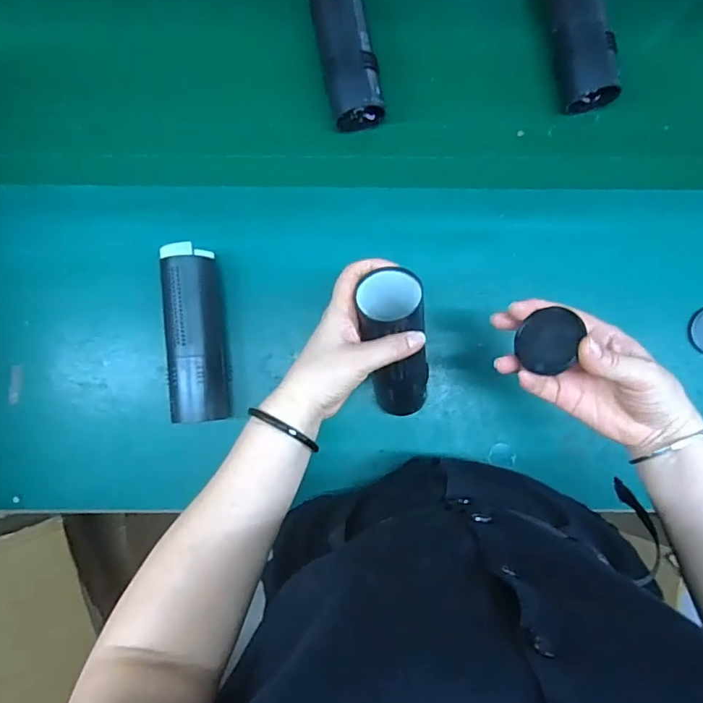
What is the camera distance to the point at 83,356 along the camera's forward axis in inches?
22.32

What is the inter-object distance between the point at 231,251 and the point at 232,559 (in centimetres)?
33.5

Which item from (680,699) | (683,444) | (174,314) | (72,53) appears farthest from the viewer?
(72,53)

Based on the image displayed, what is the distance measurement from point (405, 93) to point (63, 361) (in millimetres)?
456

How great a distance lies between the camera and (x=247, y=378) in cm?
55.3

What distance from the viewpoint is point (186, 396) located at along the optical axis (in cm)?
51.9

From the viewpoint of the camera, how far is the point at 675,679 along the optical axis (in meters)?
0.18

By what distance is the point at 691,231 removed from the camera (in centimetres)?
55.0

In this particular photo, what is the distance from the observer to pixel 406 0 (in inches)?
22.53

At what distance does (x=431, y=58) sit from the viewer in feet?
1.83

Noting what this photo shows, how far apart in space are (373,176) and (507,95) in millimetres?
165

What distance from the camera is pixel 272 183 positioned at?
582mm

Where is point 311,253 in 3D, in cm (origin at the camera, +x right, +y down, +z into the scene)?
(-4.1, -10.2, 56.3)

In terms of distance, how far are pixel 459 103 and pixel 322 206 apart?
6.98 inches

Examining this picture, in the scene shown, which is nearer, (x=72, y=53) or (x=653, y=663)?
(x=653, y=663)

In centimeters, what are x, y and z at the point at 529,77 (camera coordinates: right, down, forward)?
(18.9, -28.9, 56.5)

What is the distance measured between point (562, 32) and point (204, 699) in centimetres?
65.1

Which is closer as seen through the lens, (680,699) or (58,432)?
(680,699)

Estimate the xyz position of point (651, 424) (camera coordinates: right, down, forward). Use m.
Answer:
(0.217, 0.054, 0.369)

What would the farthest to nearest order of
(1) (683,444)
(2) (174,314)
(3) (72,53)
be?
(3) (72,53)
(2) (174,314)
(1) (683,444)

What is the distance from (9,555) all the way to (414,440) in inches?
18.69

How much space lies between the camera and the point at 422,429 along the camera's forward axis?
555 mm
